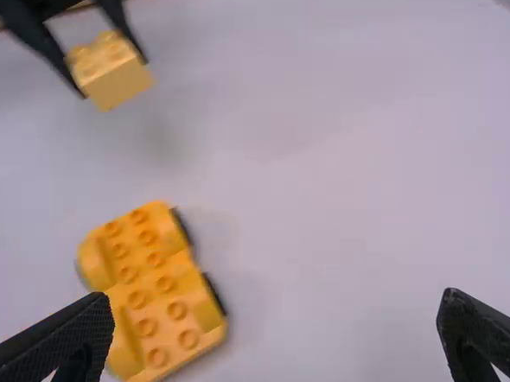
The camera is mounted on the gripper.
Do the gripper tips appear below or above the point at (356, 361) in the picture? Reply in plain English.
In the picture, the gripper tips are above the point at (356, 361).

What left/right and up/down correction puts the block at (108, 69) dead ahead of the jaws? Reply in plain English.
8.2 centimetres to the left and 5.2 centimetres up to line up with the block at (108, 69).

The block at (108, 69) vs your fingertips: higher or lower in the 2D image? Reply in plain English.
In the 2D image, the block at (108, 69) appears higher than the fingertips.

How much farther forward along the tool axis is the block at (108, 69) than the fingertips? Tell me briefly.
Approximately 10.5 centimetres.

